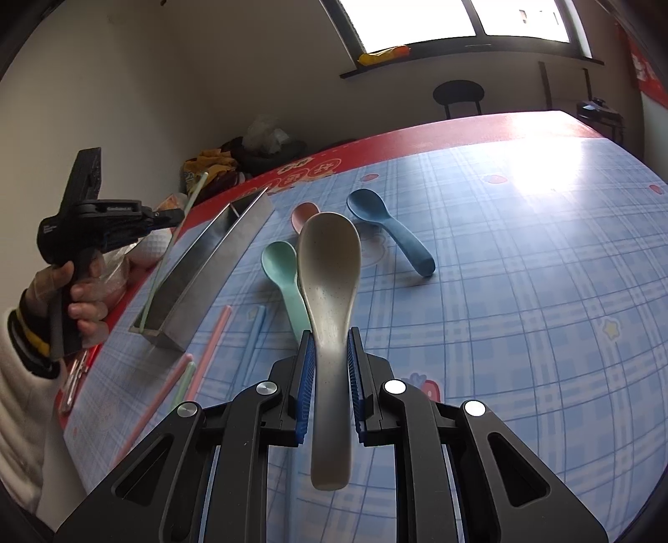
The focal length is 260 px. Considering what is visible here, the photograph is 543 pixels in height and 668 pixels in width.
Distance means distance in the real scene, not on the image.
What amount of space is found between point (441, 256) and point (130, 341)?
0.437 meters

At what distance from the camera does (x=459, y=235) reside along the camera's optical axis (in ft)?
0.648

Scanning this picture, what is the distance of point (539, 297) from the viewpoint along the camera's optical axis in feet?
0.411

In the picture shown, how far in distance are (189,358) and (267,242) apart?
7.05 inches

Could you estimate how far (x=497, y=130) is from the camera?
1.095 feet

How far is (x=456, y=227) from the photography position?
0.675ft

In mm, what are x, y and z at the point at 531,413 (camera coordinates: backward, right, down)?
(-85, 101, 68)

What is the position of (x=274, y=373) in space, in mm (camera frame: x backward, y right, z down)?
(-90, -21, 36)

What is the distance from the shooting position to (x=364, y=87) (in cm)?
97.8

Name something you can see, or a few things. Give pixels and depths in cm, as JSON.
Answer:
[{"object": "pale blue chopstick", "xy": [255, 334], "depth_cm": 20.5}, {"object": "pink chopstick", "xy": [213, 338], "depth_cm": 22.1}, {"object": "beige spoon", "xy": [330, 259], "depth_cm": 14.1}, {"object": "counter", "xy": [522, 293], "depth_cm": 13.5}]

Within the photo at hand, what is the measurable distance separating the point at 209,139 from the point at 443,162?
4.376 feet

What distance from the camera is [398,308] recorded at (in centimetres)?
17.3

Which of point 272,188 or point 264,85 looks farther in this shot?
point 264,85

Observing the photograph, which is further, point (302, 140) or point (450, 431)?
point (302, 140)

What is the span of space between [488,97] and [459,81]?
0.198 metres

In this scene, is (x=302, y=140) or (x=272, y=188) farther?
(x=302, y=140)

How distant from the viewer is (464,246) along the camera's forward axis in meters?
0.187

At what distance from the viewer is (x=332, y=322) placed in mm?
121
